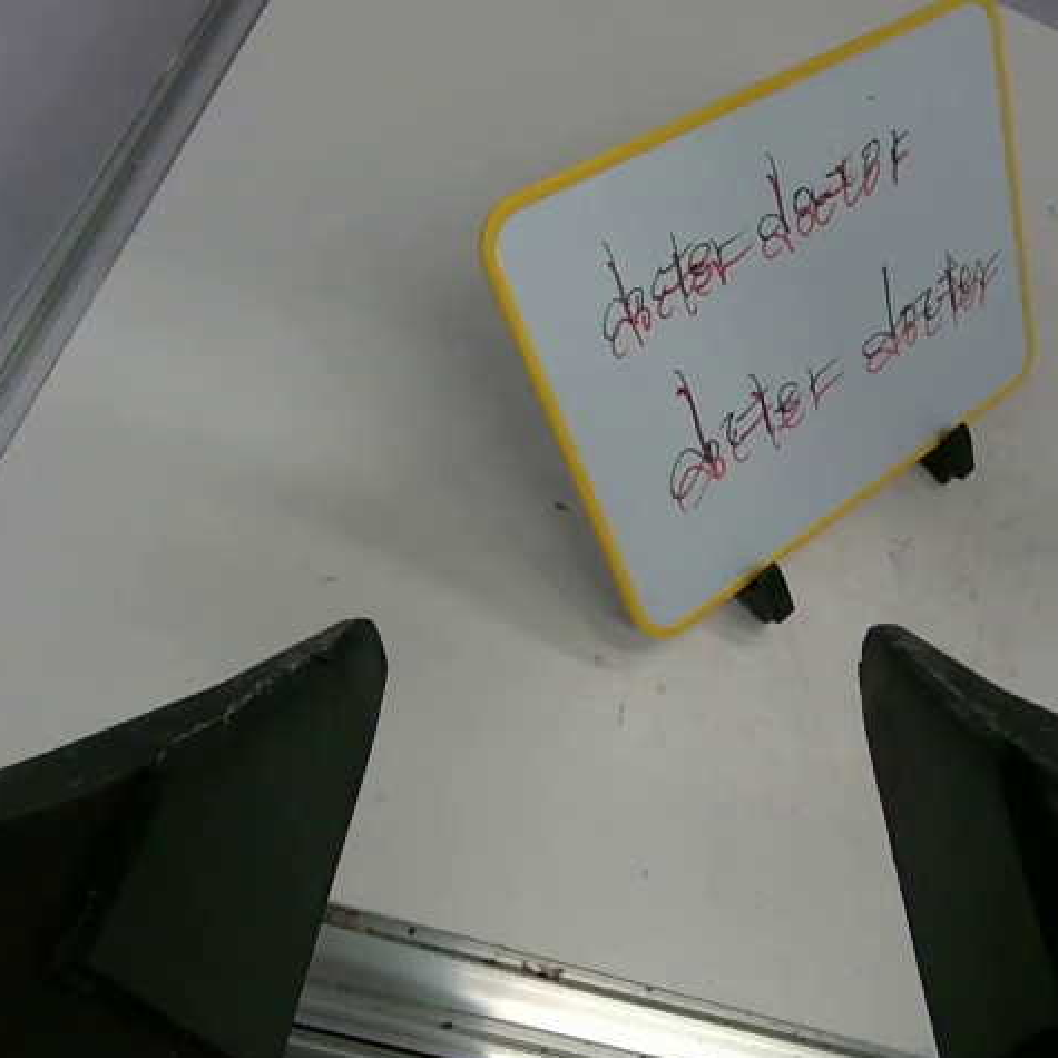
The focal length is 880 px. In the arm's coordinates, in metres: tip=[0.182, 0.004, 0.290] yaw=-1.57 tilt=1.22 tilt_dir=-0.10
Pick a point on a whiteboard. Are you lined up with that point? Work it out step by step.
Whiteboard: at (767, 299)
Going straight down, the gripper lands at: (484, 762)
Gap right in the image ≈ 0.106 m
Gap up in the image ≈ 0.199 m
Image right, in the arm's axes = (cos(yaw), sin(yaw)) = (cos(-1.57), sin(-1.57)) = (0.001, -1.000)
Image up, in the arm's axes = (-sin(yaw), cos(yaw)) = (1.000, 0.001)
Move = gap right × image right + gap up × image up = 0.106 × (0.001, -1.000) + 0.199 × (1.000, 0.001) = (0.199, -0.106) m
New position = tip + move = (0.182, 0.004) + (0.199, -0.106) = (0.381, -0.102) m
Length of the move = √(0.199² + (-0.106)²) = 0.225 m
Lined up (within 0.02 m)? 0.225 ≥ 0.02, so no
